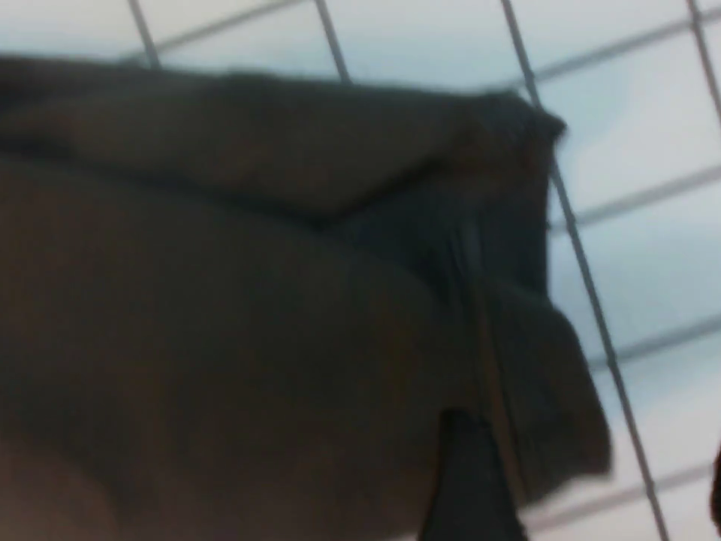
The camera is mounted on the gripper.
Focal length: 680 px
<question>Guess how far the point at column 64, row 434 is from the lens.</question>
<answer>The camera is 19.1 centimeters from the point at column 64, row 434.</answer>
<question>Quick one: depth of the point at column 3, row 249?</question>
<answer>Looks like 18.8 centimeters.</answer>
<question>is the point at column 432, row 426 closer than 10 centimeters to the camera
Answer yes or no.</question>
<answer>No</answer>
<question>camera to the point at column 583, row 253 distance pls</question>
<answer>Around 18.7 centimeters.</answer>
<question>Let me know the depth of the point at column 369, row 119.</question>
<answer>It's 18.3 centimeters away.</answer>
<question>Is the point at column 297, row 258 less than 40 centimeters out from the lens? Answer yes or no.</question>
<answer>Yes</answer>
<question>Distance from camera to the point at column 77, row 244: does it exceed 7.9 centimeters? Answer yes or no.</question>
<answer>Yes</answer>
